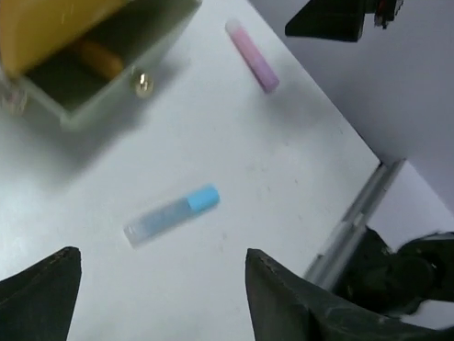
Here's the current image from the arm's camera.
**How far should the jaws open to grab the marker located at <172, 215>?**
2.4 cm

